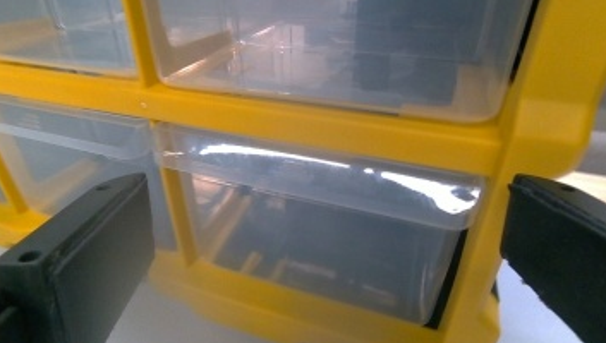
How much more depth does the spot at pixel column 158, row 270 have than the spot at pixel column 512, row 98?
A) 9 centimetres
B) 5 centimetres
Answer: A
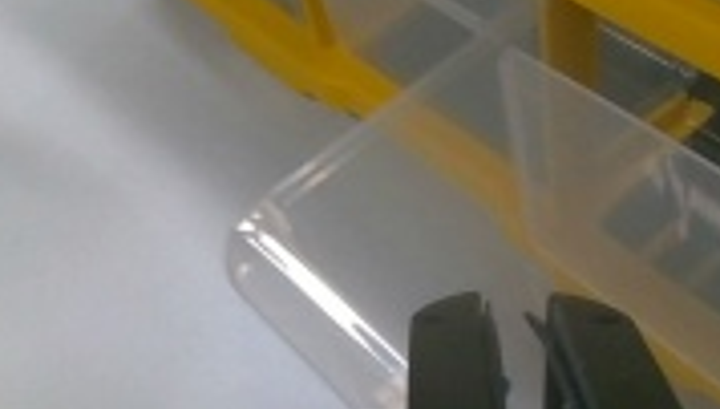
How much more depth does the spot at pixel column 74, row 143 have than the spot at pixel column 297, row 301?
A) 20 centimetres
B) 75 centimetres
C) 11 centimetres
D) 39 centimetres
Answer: A
